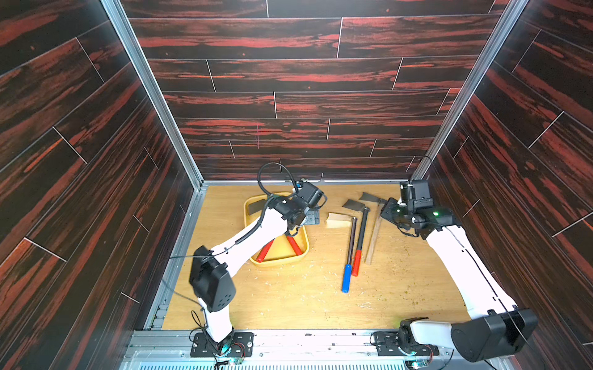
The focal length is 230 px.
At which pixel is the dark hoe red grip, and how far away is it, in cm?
(355, 204), 110.2 cm
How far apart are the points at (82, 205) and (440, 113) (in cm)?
128.0
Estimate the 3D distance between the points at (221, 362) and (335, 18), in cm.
113.4
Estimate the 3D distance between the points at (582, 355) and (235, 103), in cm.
125.1
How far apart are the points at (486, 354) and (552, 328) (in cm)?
38.7
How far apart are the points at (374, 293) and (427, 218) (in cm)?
46.7
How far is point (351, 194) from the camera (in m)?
1.17
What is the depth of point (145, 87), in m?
0.84
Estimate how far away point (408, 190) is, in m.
0.59
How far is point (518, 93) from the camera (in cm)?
67.6
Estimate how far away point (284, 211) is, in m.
0.56
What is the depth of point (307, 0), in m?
0.92
